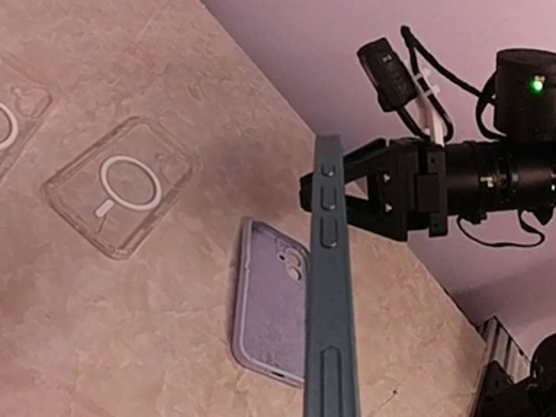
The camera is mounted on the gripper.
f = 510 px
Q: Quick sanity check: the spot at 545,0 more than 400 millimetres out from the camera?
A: Yes.
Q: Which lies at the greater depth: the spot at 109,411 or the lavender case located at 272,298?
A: The lavender case located at 272,298.
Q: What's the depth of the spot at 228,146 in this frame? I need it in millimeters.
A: 533 millimetres.
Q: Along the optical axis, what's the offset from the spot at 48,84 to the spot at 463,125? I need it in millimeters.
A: 263 millimetres.
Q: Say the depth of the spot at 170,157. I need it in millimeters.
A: 457 millimetres.
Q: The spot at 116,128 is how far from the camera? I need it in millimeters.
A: 432 millimetres.
